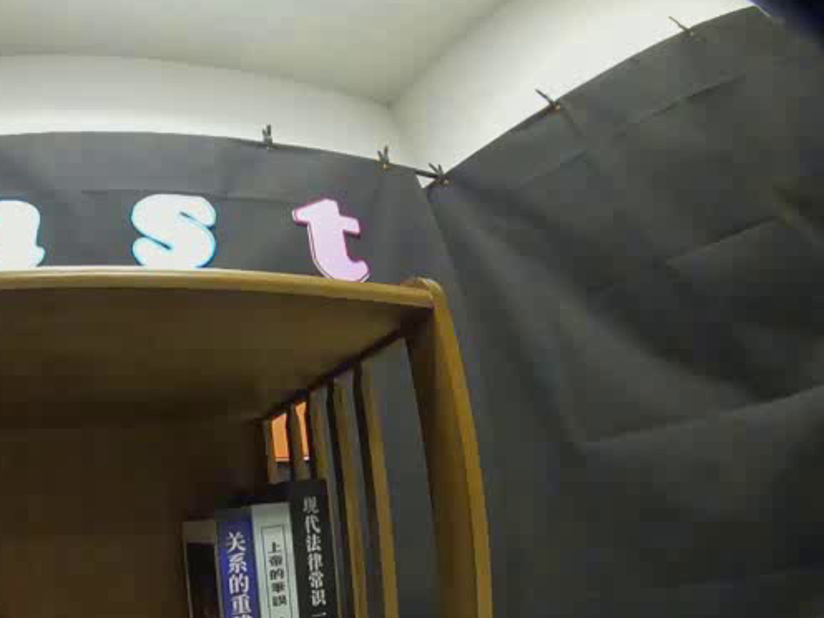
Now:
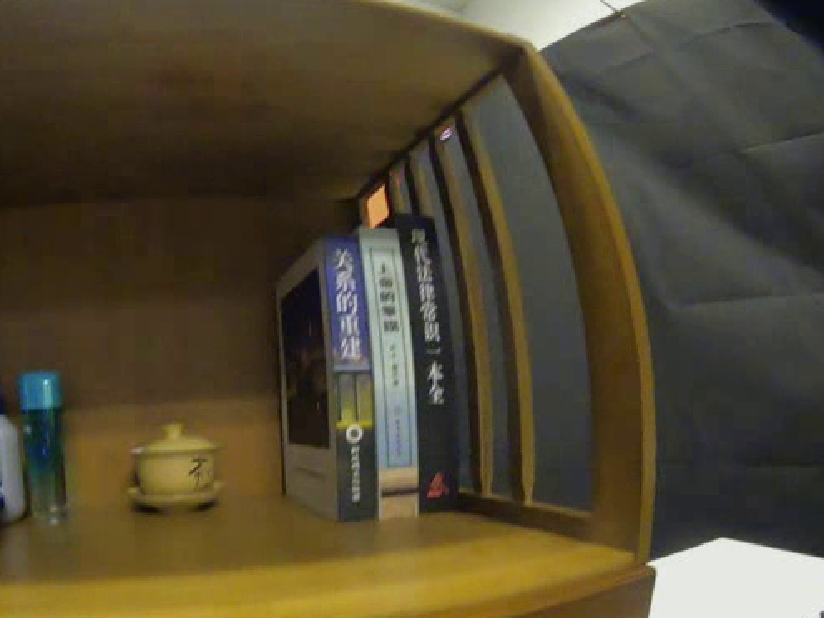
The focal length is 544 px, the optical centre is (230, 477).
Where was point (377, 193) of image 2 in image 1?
[281, 420]
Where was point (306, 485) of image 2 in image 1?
out of view
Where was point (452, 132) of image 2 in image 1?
[349, 382]
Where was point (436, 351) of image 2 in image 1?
[321, 614]
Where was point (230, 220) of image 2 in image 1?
[138, 446]
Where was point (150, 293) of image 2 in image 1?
[64, 525]
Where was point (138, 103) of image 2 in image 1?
[40, 374]
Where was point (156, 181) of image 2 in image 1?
[66, 416]
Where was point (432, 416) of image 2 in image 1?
out of view
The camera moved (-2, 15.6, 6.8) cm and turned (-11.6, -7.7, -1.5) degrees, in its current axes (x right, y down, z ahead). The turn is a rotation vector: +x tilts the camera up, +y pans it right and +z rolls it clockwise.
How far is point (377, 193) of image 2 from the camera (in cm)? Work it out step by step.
In image 1: (281, 420)
Lens distortion: too large to triangulate
Estimated depth ≈ 48.9 cm
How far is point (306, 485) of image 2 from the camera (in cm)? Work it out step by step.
In image 1: out of view, so can't triangulate
Estimated depth ≈ 47.6 cm
